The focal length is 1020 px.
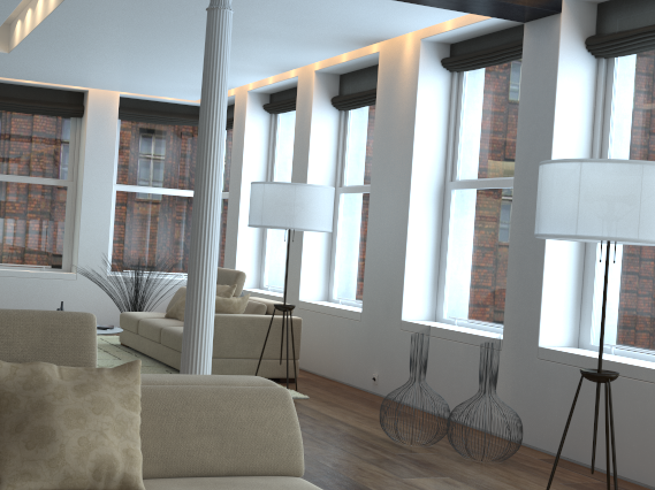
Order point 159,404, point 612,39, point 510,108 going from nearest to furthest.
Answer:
point 159,404
point 612,39
point 510,108

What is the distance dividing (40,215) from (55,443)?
999cm

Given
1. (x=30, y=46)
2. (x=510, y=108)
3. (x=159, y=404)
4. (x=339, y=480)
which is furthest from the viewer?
(x=30, y=46)

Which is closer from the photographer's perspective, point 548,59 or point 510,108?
point 548,59

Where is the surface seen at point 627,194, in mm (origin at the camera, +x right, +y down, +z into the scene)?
(1343, -225, 4694)

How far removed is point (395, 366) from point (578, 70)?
2.90 meters

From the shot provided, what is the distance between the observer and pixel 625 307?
21.9ft

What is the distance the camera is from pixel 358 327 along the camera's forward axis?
9155 mm

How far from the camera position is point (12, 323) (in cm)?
353

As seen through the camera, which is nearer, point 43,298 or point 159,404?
point 159,404

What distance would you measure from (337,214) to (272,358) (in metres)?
2.01

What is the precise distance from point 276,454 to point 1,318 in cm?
112

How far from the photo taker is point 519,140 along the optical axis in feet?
23.7

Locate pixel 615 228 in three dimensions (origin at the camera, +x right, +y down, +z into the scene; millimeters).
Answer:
(1288, -75, 4697)

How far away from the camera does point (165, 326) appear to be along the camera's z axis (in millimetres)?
9635

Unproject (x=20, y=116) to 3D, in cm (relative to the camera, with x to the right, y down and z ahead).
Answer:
(-389, -163, 1268)

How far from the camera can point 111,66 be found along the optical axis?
10717mm

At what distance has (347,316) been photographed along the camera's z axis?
30.7 feet

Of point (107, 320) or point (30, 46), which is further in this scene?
point (107, 320)

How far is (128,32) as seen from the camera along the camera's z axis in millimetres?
8866

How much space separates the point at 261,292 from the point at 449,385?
3.90 metres

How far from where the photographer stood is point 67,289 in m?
12.6

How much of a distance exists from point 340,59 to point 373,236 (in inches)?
75.2
